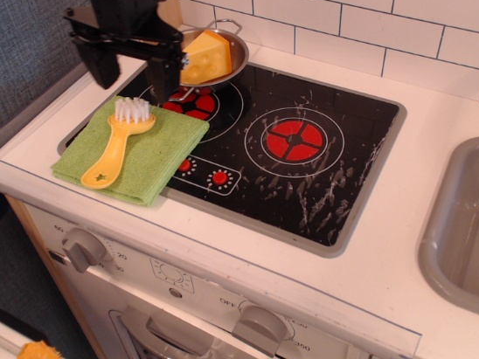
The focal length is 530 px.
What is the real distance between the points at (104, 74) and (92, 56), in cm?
2.6
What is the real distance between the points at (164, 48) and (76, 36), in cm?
7.7
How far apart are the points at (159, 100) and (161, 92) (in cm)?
1.3
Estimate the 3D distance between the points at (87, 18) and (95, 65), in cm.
4.0
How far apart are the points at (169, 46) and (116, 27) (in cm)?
4.1
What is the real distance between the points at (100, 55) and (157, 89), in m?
0.058
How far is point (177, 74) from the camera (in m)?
0.445
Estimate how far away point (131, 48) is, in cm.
42.0
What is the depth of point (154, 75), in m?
0.419
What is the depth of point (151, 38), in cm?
39.9
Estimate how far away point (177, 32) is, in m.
0.403
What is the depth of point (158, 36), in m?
0.401
